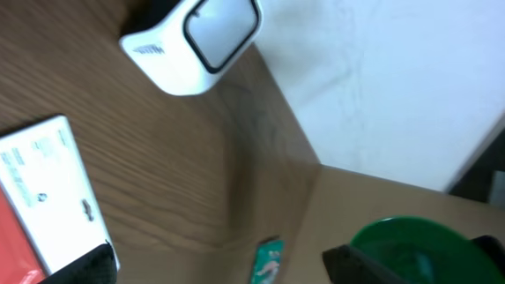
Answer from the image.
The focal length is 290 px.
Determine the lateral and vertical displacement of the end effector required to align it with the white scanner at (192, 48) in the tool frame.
30 millimeters to the left, then 47 millimeters up
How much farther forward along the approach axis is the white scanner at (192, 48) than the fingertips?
211 millimeters
